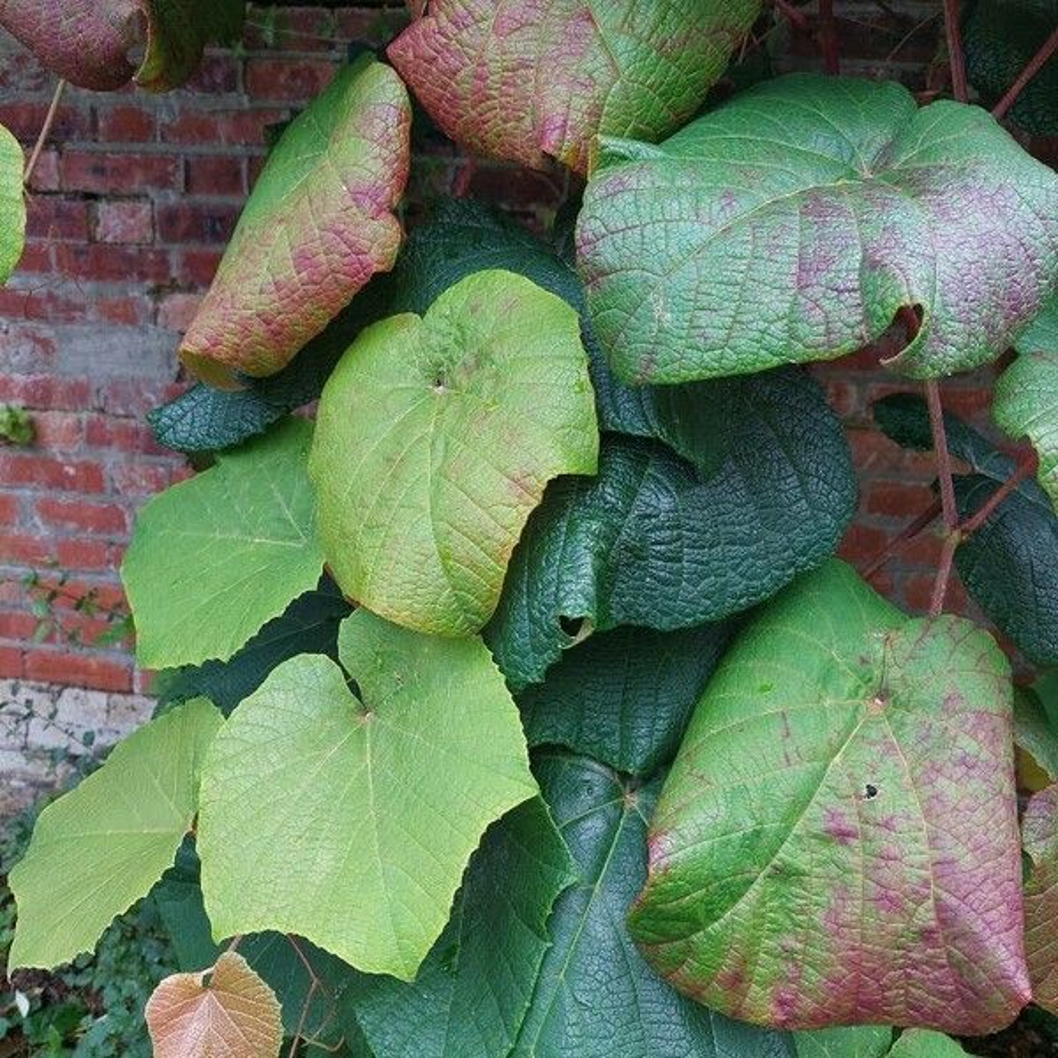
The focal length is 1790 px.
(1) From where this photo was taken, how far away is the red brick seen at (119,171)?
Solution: The distance from the camera to the red brick seen at (119,171) is 3.2 metres.
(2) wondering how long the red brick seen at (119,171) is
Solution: The real-world length of the red brick seen at (119,171) comes to approximately 0.2 metres.
